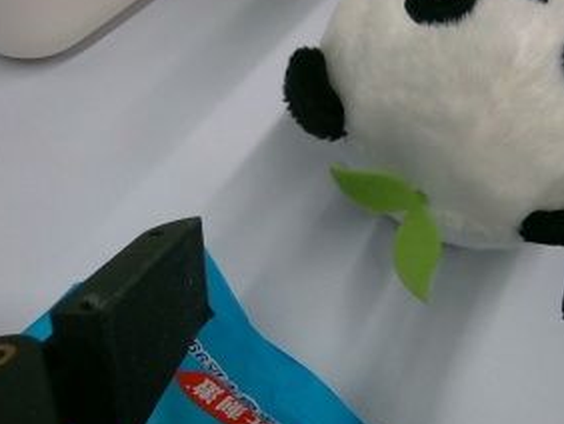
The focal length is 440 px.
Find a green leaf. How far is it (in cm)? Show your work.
Position in the image: (417, 247)
Opposite edges: (407, 286), (426, 213)
Size in the image = sqrt((426 - 407)**2 + (286 - 213)**2) = 75 px
True size ~ 2.7 cm
Depth = focal length * true size / size in the image = 440 * 2.7 / 75 = 15.8 cm
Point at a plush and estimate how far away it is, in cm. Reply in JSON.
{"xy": [491, 83], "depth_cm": 12.8}
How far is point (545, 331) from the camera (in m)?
0.192
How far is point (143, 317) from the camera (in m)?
0.070
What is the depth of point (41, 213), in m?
0.196
